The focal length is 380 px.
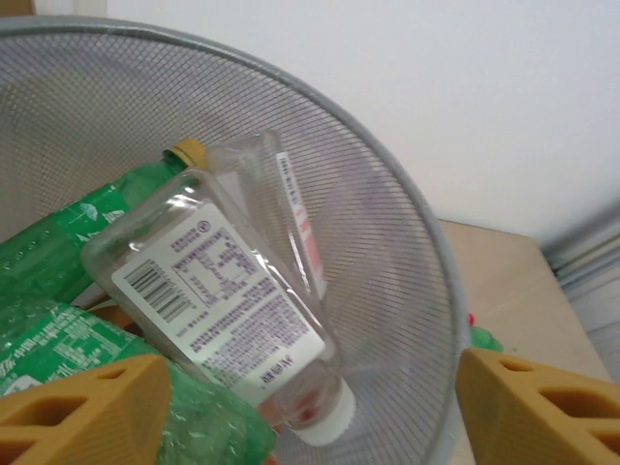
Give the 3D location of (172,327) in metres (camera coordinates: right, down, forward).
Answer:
(-0.058, 0.043, 0.165)

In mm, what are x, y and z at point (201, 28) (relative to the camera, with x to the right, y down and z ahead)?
(-112, -217, 404)

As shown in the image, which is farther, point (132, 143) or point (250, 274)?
point (132, 143)

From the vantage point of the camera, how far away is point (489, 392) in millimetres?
77

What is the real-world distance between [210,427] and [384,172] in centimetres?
17.0

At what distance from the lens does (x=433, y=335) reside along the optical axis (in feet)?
0.621

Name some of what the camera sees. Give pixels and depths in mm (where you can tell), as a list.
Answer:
- clear bottle (223, 299)
- open bin (396, 232): 233 mm

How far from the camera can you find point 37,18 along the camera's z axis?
177 millimetres

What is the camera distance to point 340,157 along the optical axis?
252mm

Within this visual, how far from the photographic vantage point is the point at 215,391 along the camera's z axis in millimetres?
153

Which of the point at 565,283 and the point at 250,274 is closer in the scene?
the point at 250,274

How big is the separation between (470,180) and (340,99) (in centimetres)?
30.0

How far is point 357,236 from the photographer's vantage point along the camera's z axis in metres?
0.258

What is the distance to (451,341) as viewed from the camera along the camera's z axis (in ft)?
0.577

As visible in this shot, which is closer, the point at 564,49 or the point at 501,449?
the point at 501,449

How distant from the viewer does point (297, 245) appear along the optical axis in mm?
221

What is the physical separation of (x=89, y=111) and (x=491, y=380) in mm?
244

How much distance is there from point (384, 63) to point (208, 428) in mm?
442
